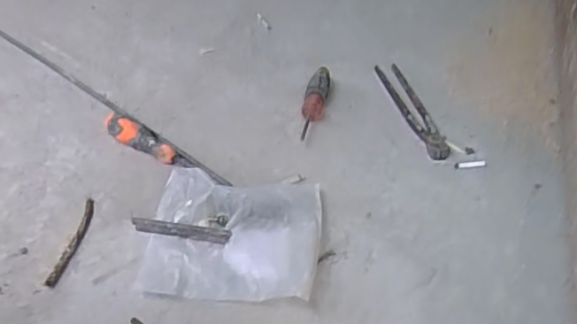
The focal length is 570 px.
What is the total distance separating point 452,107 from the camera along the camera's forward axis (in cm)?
87.4

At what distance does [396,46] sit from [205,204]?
0.498 meters

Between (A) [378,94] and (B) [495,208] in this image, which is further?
(A) [378,94]

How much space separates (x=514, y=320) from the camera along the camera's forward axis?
610 mm

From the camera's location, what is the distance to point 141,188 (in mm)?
733

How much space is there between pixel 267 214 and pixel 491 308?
27.1 centimetres

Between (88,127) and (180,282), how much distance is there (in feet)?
1.000

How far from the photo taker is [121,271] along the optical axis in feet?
2.078

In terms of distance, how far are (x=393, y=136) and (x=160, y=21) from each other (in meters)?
0.506

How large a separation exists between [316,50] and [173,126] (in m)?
0.285

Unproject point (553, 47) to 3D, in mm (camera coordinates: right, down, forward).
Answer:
(437, -189, 937)

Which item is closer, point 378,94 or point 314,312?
point 314,312

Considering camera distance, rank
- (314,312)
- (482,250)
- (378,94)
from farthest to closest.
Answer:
(378,94), (482,250), (314,312)

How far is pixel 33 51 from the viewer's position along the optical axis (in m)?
0.925

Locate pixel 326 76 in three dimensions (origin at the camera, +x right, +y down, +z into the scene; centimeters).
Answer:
(5.7, -12.9, 85.7)

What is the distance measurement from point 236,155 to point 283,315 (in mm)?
258

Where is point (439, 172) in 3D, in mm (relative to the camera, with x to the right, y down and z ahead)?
(202, 14, 761)

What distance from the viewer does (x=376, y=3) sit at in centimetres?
111.7

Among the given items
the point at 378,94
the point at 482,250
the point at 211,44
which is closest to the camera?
the point at 482,250

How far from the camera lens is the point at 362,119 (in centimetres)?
83.4

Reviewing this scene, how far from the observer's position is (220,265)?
2.087ft

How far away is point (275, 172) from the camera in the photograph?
0.765 meters

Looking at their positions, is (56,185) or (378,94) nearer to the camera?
(56,185)
